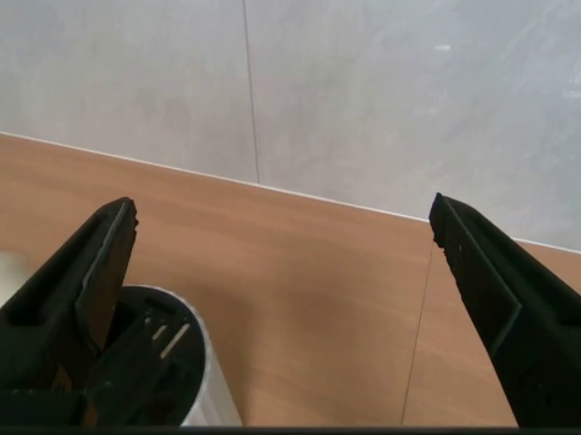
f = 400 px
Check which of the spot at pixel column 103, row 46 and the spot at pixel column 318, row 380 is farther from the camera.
The spot at pixel column 103, row 46.

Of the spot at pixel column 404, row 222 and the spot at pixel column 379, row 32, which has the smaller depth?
The spot at pixel column 379, row 32.

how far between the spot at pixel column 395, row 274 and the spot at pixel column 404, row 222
4.0 inches.

